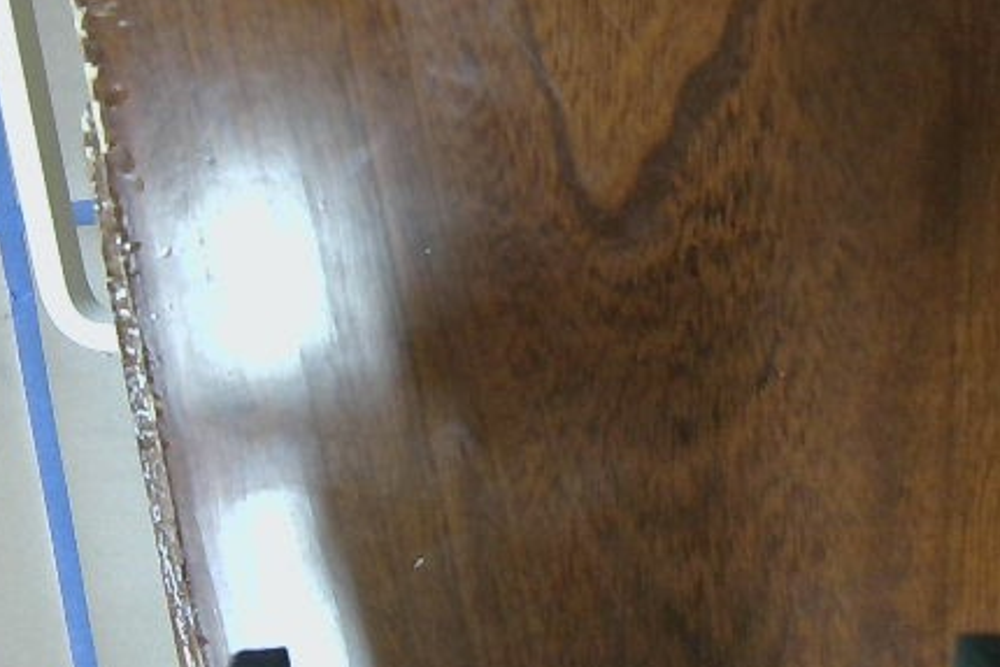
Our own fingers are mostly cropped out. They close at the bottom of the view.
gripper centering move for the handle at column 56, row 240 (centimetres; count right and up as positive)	[-14.0, 5.3]
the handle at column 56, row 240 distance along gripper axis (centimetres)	13.3
